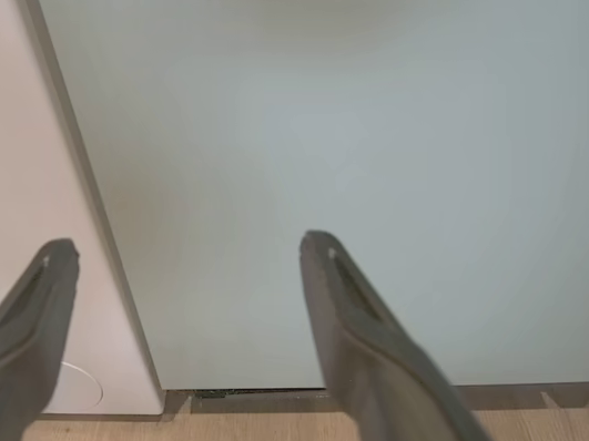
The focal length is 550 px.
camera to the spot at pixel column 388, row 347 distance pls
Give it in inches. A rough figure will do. Approximately 3 inches
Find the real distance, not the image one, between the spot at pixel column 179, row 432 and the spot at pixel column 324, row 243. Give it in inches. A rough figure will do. Approximately 22 inches
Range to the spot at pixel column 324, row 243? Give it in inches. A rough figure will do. Approximately 4 inches
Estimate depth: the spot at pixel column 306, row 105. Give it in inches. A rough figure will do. Approximately 14 inches
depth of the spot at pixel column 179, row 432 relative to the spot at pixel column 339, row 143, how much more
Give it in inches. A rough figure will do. Approximately 9 inches
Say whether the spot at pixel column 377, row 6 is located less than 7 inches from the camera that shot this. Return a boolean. False
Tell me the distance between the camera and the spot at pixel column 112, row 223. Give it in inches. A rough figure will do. Approximately 16 inches
